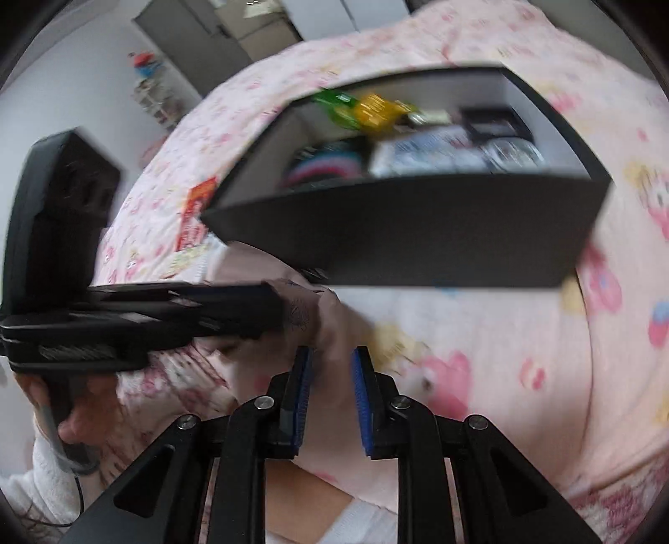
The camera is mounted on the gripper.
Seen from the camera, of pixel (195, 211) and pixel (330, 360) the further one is pixel (195, 211).
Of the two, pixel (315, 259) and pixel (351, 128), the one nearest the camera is pixel (315, 259).
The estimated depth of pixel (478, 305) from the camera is 171 millimeters.
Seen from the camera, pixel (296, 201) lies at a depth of 146 millimeters.
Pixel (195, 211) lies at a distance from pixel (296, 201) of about 351 millimeters.
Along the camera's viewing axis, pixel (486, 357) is 154 millimeters out.
